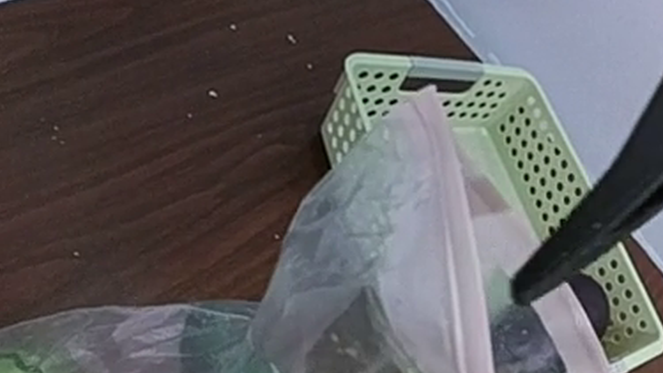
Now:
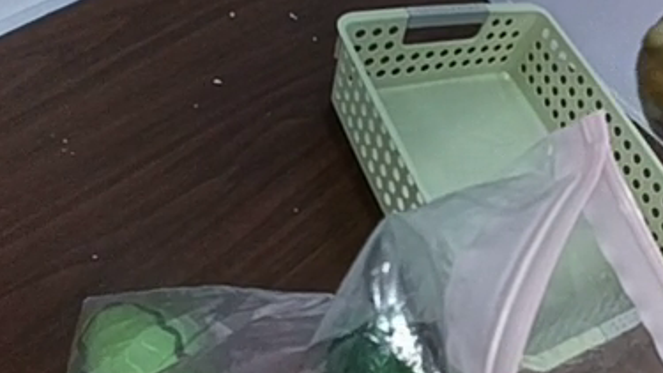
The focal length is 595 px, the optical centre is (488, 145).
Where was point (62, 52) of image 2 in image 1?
[61, 33]
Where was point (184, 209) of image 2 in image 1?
[170, 219]
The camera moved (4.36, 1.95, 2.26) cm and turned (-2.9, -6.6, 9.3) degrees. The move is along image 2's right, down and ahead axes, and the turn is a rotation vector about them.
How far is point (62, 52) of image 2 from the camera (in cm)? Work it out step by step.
Same point in image 1: (61, 33)
Lens distortion: too large to triangulate
Estimated depth ~ 40.7 cm
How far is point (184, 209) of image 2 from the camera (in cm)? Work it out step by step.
Same point in image 1: (170, 219)
Lens distortion: too large to triangulate
Estimated depth ~ 37.6 cm
